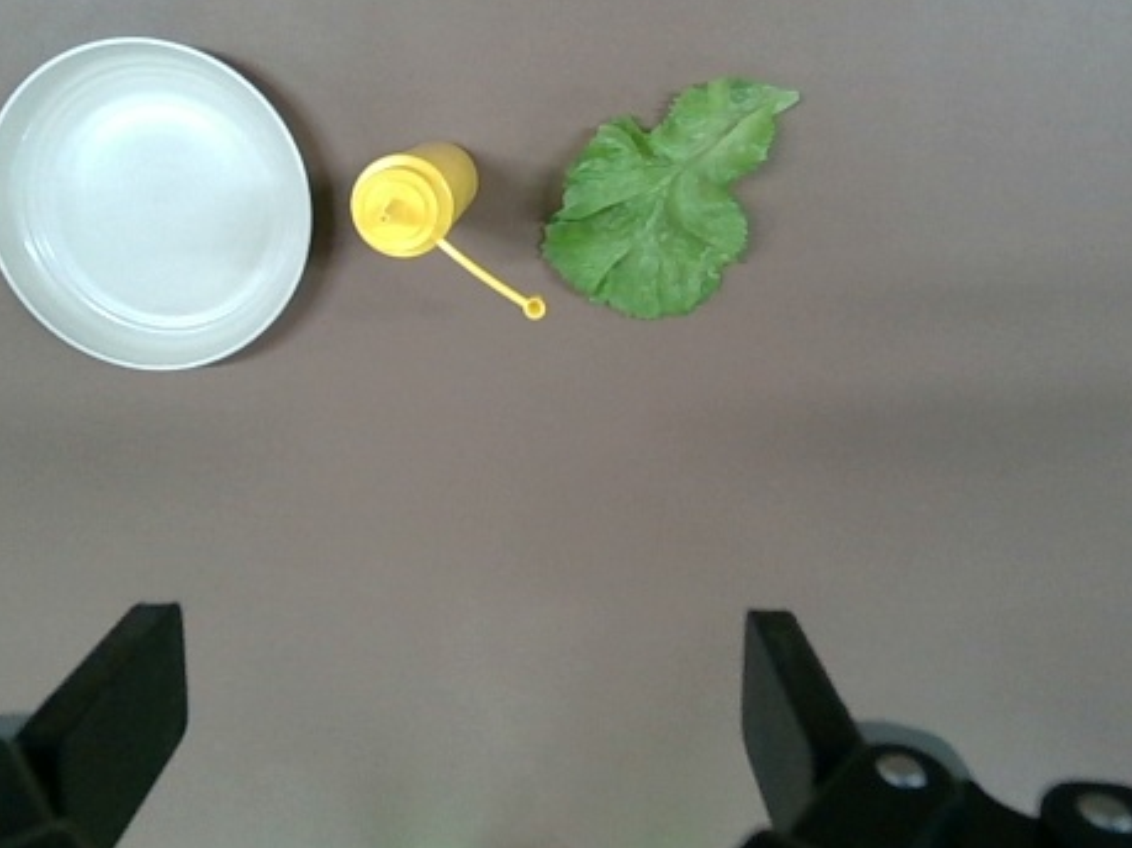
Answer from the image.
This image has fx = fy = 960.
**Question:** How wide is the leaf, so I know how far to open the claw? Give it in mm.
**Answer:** Maybe 102 mm.

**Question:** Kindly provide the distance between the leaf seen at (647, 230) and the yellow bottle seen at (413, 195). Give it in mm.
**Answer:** That's roughly 189 mm.

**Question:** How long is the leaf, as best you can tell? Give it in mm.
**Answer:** I'd say 145 mm.

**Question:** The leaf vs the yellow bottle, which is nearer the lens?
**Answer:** It looks like the yellow bottle is nearer.

